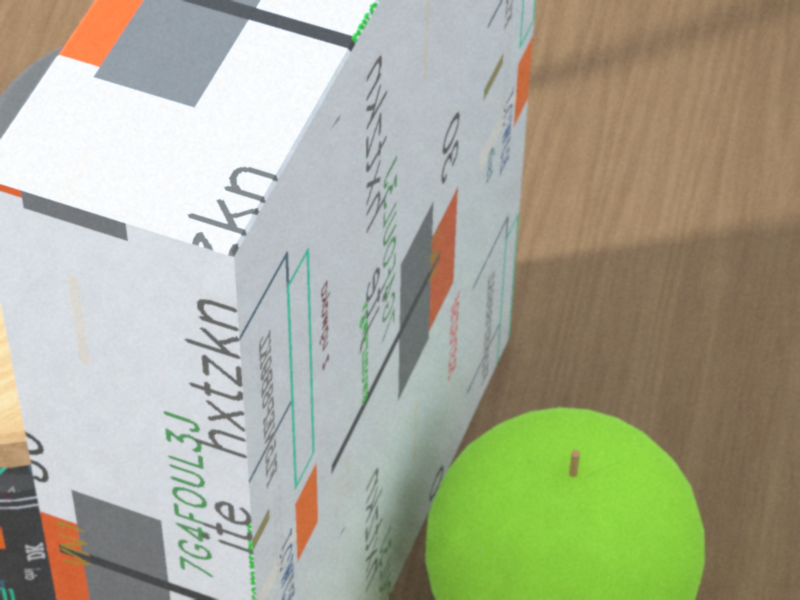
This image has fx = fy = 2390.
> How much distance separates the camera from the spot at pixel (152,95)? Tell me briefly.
Looks like 511 mm.
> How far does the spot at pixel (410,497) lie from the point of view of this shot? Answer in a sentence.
The spot at pixel (410,497) sits about 732 mm away.
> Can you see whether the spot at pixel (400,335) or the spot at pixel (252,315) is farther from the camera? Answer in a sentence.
My answer is the spot at pixel (400,335).
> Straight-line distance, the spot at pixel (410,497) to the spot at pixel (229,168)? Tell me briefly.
Roughly 252 mm in a straight line.
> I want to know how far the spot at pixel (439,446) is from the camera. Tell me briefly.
Estimated at 751 mm.
